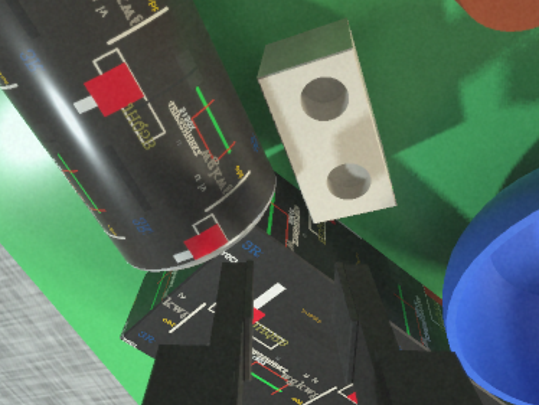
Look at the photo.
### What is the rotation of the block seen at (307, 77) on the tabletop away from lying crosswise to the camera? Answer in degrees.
70

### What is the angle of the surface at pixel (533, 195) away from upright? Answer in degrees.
7

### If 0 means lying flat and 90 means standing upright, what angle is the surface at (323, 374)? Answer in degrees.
0

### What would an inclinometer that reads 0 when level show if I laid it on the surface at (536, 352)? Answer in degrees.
59

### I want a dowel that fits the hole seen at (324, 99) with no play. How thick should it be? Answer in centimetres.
1.6

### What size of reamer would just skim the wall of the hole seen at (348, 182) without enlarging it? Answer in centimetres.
1.6

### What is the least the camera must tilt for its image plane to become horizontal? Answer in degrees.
37

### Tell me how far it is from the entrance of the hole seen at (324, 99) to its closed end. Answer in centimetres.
1.4

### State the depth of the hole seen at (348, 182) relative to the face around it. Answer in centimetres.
0.8

